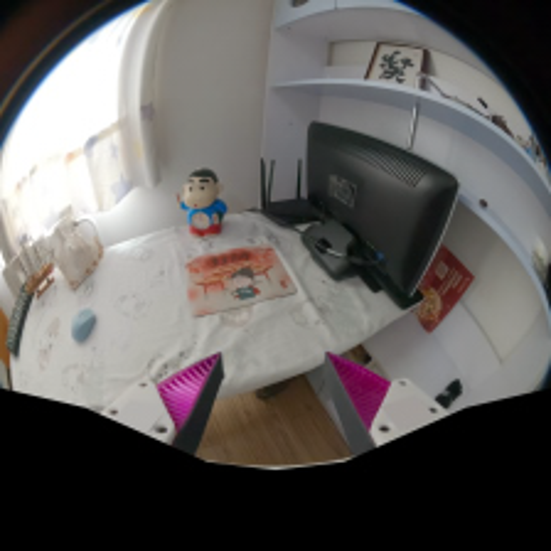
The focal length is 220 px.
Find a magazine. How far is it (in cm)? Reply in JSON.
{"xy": [242, 276], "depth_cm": 55.8}
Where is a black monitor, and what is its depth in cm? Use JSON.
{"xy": [375, 193], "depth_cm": 41.2}
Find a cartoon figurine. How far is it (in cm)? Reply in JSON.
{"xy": [207, 202], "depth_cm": 58.1}
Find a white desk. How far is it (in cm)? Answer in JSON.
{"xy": [173, 333], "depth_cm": 42.0}
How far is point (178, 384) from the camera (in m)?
0.101
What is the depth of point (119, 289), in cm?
48.3
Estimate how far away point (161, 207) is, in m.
0.833
